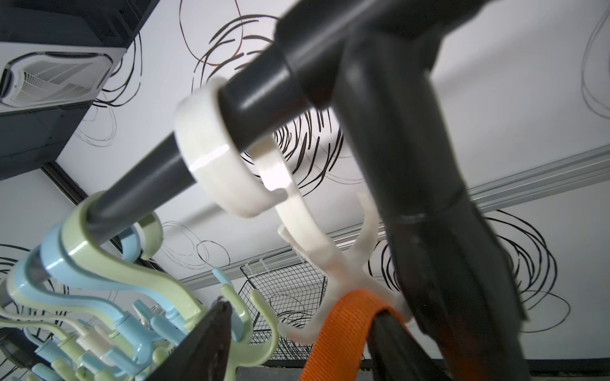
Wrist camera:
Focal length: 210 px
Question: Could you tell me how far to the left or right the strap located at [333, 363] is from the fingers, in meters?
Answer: Right: 0.012 meters

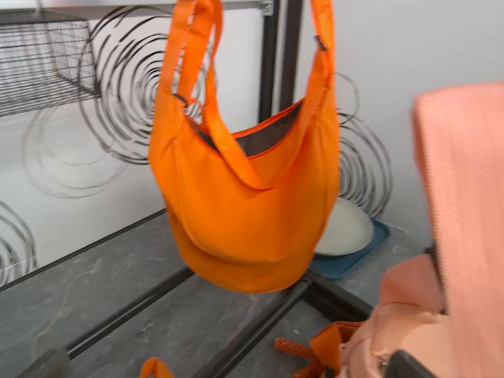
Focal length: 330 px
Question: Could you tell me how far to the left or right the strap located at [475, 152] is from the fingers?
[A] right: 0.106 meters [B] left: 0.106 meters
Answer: [A] right: 0.106 meters

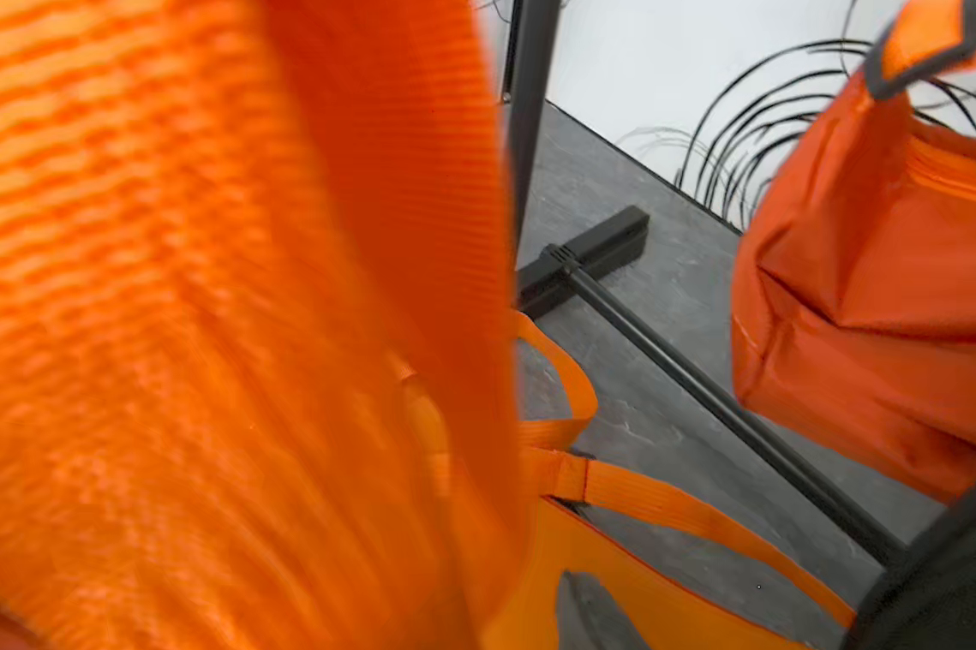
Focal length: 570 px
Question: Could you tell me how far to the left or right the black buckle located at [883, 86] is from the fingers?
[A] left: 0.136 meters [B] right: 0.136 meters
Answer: [B] right: 0.136 meters

